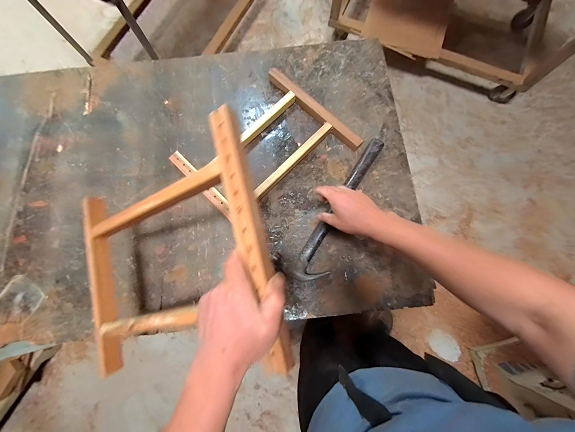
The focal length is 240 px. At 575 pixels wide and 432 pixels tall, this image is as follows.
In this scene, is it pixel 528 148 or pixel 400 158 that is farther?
pixel 528 148

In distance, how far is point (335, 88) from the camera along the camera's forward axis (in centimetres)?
68.7

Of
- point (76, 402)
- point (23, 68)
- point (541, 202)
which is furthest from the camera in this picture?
point (23, 68)

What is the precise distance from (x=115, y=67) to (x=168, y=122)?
0.260 metres

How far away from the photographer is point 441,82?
1468mm

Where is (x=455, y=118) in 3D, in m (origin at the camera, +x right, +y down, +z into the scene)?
(0.966, -0.561, 1.390)

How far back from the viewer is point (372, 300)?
1.858 feet

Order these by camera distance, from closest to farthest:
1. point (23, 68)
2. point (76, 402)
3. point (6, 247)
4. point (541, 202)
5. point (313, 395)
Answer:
point (313, 395), point (6, 247), point (76, 402), point (541, 202), point (23, 68)

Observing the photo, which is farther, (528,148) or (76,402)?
(528,148)

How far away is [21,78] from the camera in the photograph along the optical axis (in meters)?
0.700

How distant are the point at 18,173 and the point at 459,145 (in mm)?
1851

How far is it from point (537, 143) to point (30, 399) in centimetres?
287.7

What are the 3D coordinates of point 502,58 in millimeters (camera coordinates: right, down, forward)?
(1220, -894, 1373)

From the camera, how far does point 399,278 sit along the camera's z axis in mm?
579

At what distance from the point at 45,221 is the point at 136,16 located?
1.513m

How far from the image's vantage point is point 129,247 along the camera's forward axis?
0.592 m

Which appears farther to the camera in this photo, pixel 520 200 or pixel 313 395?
pixel 520 200

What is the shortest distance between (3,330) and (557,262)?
6.953ft

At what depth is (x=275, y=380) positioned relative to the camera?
115.8 centimetres

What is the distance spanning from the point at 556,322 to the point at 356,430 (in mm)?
273

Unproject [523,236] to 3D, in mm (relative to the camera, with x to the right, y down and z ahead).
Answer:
(1210, 107, 1245)

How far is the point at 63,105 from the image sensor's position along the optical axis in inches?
26.72

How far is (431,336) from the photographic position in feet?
3.879
